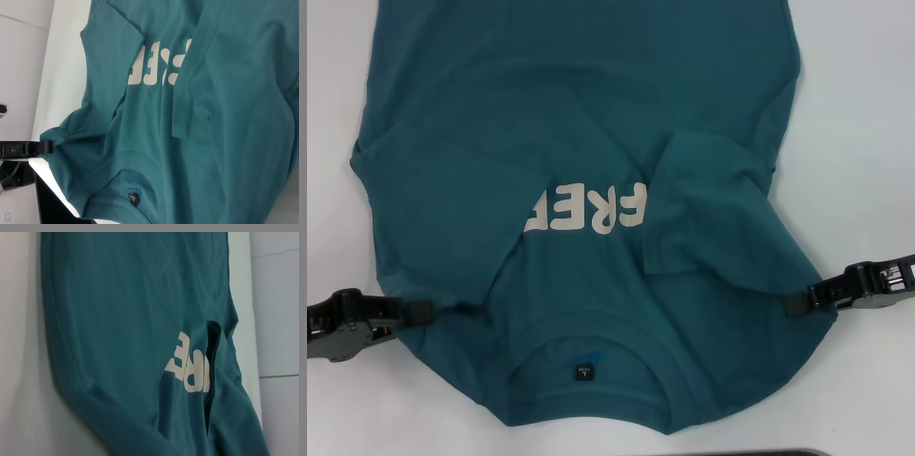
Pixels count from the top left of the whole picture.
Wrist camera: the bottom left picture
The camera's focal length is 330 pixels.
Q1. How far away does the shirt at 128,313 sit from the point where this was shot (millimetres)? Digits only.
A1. 249

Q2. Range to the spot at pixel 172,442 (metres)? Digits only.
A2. 0.298

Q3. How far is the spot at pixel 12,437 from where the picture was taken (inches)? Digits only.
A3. 6.0

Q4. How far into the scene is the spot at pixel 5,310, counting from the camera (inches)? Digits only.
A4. 6.1

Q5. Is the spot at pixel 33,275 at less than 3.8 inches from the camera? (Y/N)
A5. N

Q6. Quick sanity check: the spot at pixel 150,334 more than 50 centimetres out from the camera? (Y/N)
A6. N

